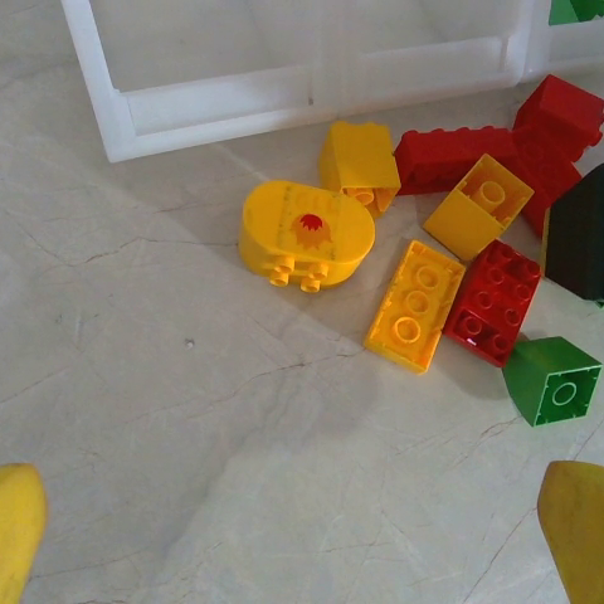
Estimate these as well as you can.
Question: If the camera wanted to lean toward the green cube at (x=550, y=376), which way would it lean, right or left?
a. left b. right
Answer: b.

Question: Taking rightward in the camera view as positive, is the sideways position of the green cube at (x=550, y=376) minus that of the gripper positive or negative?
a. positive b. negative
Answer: a.

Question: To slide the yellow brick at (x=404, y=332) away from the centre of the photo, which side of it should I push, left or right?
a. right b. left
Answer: b.

